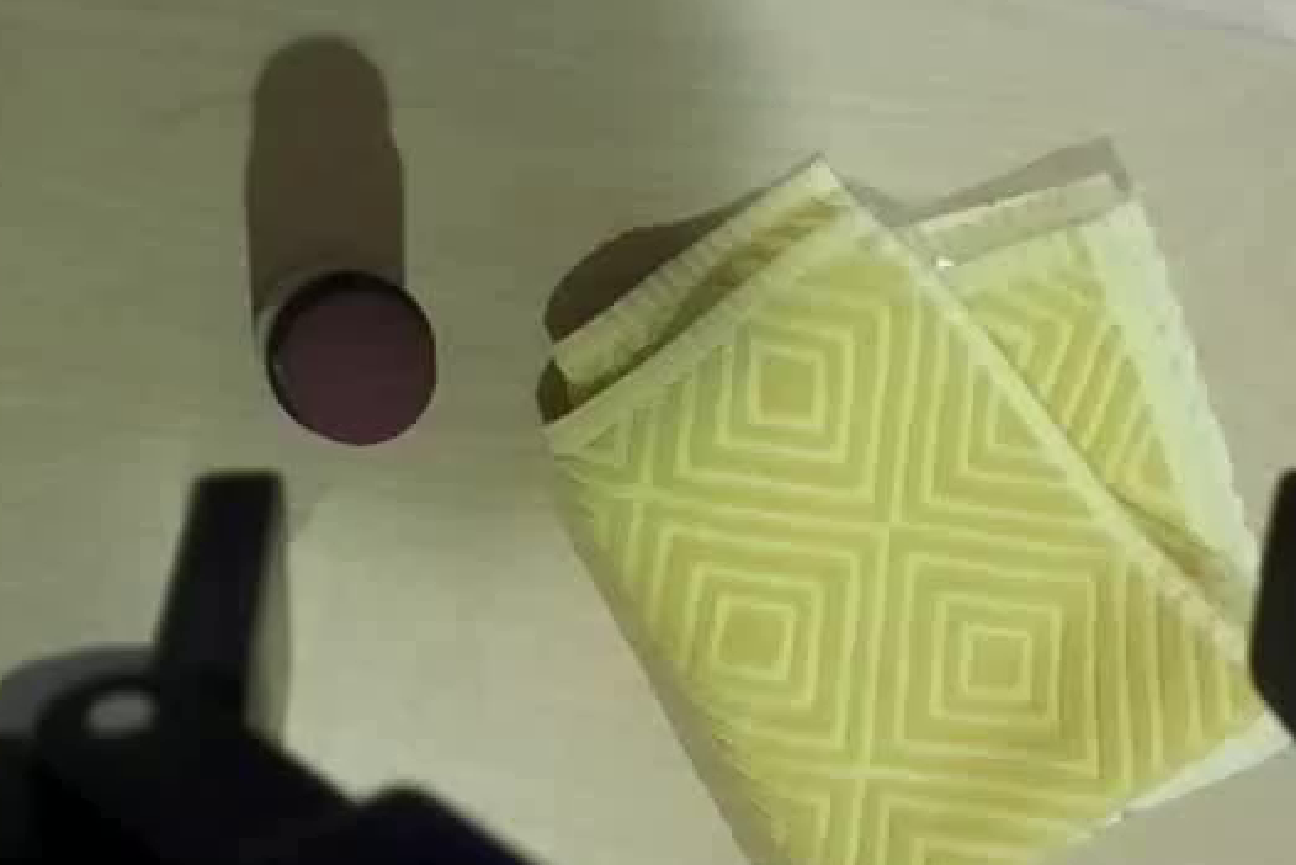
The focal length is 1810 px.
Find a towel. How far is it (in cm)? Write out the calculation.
Position in the image: (890, 442)
Endpoints: (764, 192), (1090, 829)
Apparent size = sqrt((1090 - 764)^2 + (829 - 192)^2) = 716 px
True size ≈ 22.9 cm
Distance from the camera = focal length * true size / apparent size = 1810 * 22.9 / 716 = 57.9 cm
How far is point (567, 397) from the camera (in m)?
0.57
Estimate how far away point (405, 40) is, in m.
0.56
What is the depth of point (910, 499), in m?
0.56
